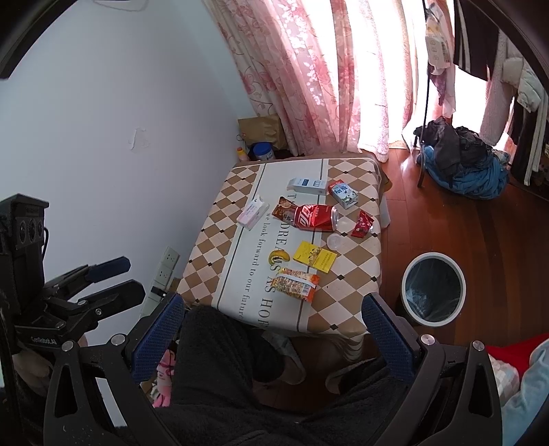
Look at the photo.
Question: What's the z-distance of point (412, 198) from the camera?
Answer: 984 millimeters

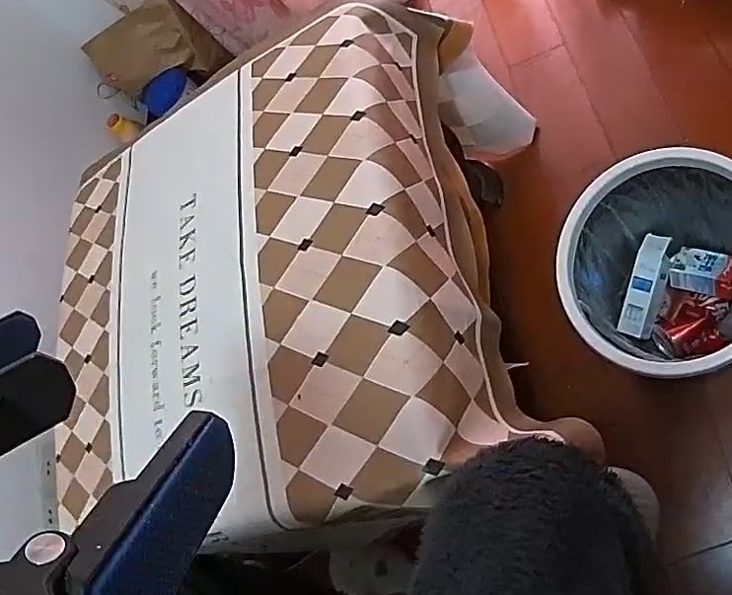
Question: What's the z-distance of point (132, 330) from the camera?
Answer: 722 millimeters

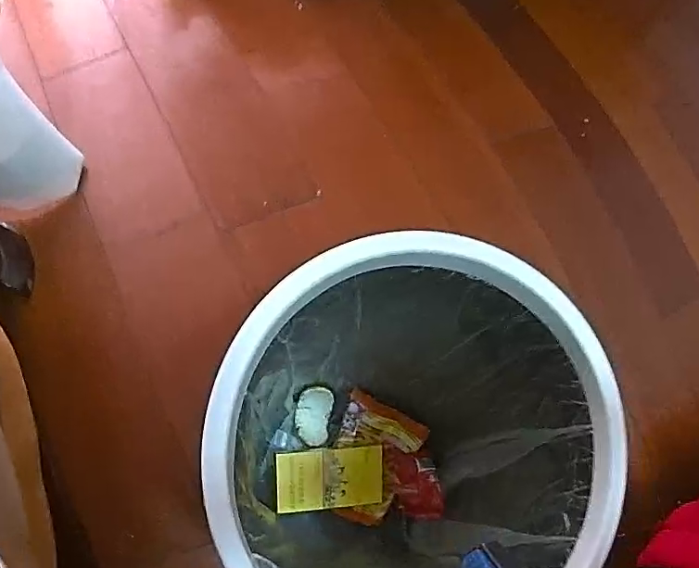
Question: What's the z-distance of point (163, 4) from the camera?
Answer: 704 millimeters

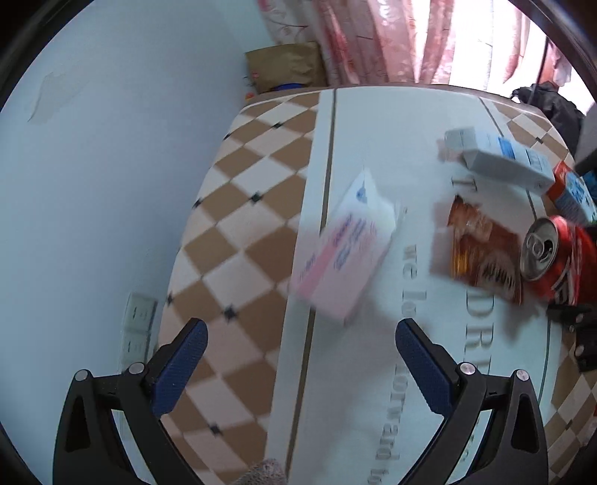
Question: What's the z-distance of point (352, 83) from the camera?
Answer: 678 millimeters

